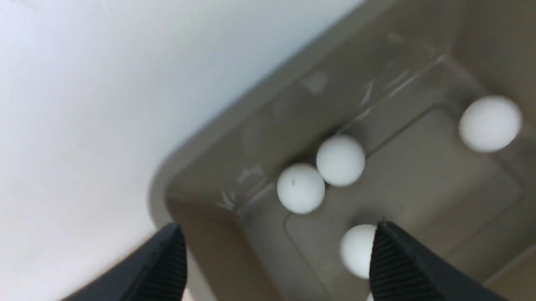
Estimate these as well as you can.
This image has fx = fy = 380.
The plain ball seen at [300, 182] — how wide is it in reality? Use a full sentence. To fit around the plain ball seen at [300, 182], the fingers should spread 40 mm.
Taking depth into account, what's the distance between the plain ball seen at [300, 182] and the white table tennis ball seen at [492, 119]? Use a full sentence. The plain ball seen at [300, 182] and the white table tennis ball seen at [492, 119] sit about 152 mm from each other.
